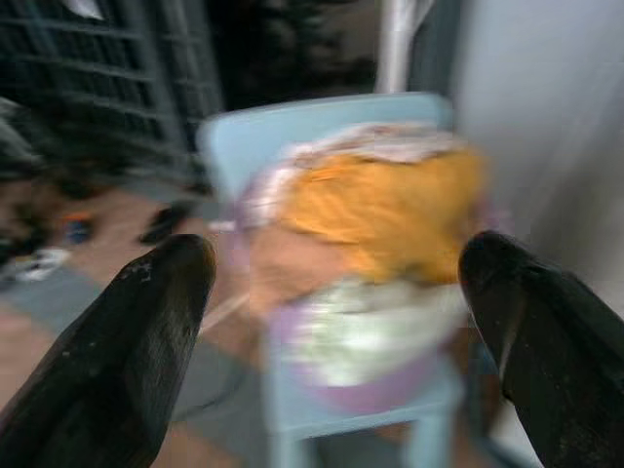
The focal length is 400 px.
Question: what is distance of the brownish-orange fruit at (149, 117) to the camera
[inches] Roughly is fine.
Answer: no brownish-orange fruit in this image

Question: Locate any clothes and estimate the distance from the camera (inches).
Answer: (381, 205), 15 in

